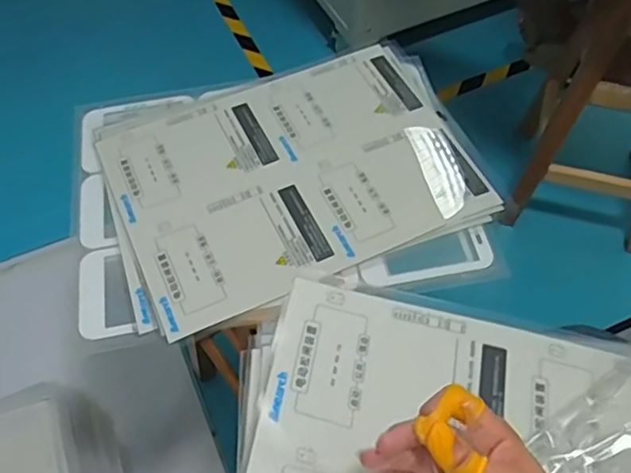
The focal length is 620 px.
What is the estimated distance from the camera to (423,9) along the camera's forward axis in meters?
1.501

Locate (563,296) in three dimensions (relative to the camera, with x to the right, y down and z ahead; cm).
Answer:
(57.4, 13.9, 144.3)

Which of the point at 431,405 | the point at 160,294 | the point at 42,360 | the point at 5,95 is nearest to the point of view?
the point at 431,405

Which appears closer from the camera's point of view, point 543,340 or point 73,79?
point 543,340

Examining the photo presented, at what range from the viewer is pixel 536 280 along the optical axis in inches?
56.70

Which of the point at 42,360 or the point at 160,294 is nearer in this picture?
the point at 160,294

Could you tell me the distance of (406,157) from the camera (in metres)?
0.696

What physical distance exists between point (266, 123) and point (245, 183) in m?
0.090

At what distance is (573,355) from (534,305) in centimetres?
97.9

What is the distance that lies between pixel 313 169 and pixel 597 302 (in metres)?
1.040

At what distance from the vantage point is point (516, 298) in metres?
1.435

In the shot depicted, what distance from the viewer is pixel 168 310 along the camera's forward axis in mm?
596

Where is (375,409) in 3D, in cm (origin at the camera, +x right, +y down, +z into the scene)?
(4.4, 12.7, 45.7)

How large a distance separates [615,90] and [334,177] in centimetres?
63.8

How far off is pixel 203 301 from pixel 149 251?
0.277ft

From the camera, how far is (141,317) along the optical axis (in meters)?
0.594

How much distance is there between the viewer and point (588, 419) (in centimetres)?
46.8

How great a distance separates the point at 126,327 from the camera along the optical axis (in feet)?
1.937

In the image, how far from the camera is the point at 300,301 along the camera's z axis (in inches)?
19.77

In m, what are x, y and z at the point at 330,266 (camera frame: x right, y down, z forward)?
(0.015, 0.030, 0.617)

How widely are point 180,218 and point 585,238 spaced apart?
108.9 cm

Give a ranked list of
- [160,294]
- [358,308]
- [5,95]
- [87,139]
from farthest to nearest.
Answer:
[5,95] > [87,139] > [160,294] > [358,308]
